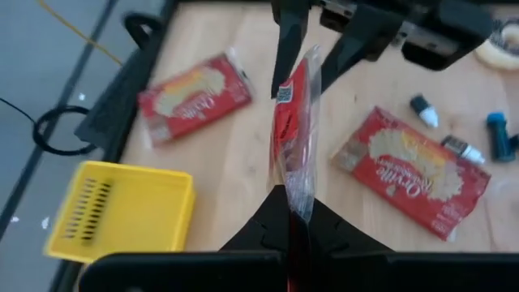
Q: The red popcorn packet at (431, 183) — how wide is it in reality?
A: 93mm
